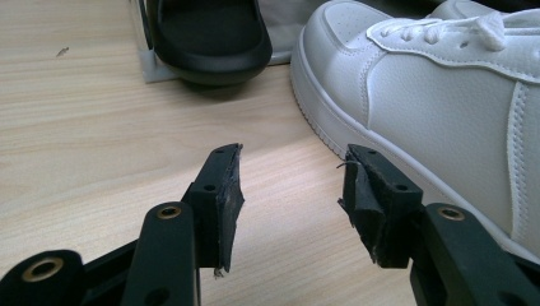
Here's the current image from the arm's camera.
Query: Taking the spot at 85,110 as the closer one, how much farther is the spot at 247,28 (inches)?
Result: About 1.2 inches further away.
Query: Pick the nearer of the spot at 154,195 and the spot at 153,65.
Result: The spot at 154,195 is in front.
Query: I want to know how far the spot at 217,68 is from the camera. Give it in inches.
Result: Somewhere near 7.3 inches.
